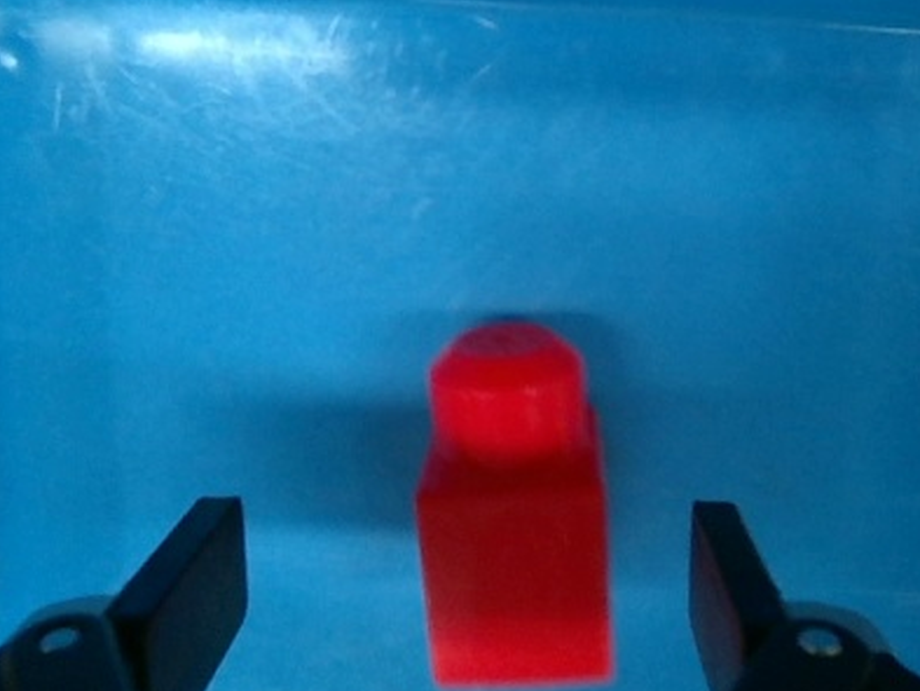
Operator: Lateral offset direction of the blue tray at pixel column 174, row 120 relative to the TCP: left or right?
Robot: For the blue tray at pixel column 174, row 120, it's left.
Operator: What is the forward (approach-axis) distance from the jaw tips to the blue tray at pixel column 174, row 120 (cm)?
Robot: 0.6 centimetres ahead.
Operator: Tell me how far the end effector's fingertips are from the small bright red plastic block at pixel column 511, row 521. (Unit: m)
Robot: The fingertips are 0.024 metres from the small bright red plastic block at pixel column 511, row 521.
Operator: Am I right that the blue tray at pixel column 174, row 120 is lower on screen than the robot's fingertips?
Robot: No.
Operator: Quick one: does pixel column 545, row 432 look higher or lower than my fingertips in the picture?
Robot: Pixel column 545, row 432 is higher in the picture.
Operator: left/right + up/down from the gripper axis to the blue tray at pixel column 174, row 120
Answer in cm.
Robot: Aligning the claw with the blue tray at pixel column 174, row 120 in the gripper's own frame takes 5.3 centimetres left and 8.1 centimetres up.
